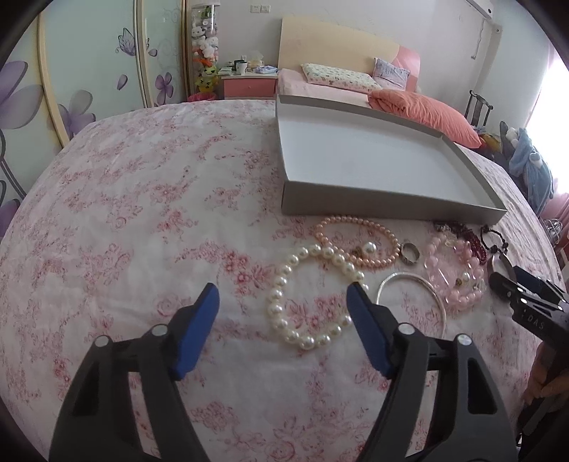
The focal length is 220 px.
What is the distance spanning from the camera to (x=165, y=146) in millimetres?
227

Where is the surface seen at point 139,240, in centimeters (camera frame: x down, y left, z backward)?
(0.7, 11.6, -14.7)

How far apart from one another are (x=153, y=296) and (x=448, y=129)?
1471mm

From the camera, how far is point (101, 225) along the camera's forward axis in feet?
0.491

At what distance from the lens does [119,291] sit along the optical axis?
119mm

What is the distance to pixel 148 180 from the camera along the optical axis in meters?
0.190

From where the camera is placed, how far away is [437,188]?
9.28 inches

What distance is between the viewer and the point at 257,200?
0.607 feet

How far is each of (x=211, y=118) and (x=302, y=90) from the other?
4.239 ft

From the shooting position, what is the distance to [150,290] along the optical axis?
125 millimetres

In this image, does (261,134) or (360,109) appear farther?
(360,109)

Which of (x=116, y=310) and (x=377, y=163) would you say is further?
(x=377, y=163)

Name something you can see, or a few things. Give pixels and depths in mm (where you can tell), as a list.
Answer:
- pink bead bracelet (462,295)
- nightstand (249,85): 1514 mm
- shallow grey box (391,204): 170 mm
- flowered wardrobe (89,71)
- floral cloth (142,213): 163 mm
- white pearl bracelet (281,320)

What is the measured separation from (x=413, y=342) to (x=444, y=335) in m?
0.107

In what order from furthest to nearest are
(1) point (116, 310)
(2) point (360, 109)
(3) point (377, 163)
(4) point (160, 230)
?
(2) point (360, 109), (3) point (377, 163), (4) point (160, 230), (1) point (116, 310)

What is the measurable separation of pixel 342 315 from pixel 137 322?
0.136m

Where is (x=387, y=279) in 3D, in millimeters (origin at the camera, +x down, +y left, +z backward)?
(35, -77, -148)

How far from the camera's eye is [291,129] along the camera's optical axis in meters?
0.268
